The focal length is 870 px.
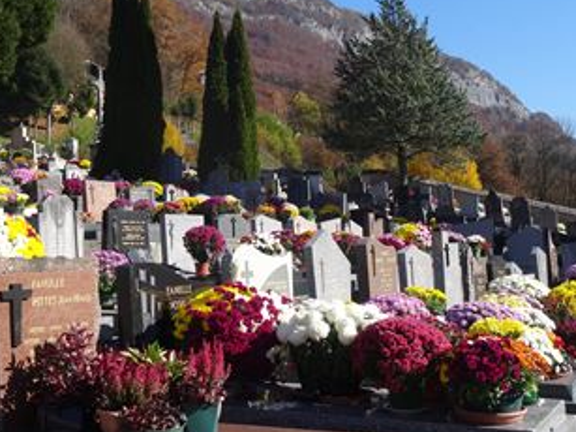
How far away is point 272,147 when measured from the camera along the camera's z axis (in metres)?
59.3

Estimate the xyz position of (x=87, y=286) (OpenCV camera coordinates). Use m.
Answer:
(-1.45, 0.51, 6.27)

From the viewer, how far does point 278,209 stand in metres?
27.7

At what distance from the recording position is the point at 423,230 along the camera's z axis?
85.0ft

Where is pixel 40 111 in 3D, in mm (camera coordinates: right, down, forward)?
(-13222, -5542, 45561)

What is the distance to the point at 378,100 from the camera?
4437 cm

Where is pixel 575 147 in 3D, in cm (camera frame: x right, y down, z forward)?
(2197, -534, 6870)

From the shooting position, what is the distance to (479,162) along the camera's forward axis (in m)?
62.8

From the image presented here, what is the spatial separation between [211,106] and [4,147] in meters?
11.3

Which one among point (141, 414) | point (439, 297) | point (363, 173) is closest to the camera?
point (141, 414)

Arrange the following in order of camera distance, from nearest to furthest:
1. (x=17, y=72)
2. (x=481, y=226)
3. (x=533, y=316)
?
(x=533, y=316)
(x=481, y=226)
(x=17, y=72)

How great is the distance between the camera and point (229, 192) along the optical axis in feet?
108

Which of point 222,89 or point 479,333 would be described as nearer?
point 479,333

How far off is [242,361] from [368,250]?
5570 mm

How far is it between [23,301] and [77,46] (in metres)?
51.2

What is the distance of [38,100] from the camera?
4392cm

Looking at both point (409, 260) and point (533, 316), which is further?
point (409, 260)

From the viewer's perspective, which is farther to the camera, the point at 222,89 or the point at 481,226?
the point at 222,89

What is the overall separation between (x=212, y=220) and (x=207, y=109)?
82.3 ft

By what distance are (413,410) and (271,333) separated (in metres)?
1.33

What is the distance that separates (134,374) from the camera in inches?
204

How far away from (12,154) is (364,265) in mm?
23901

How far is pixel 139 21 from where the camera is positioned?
121 feet
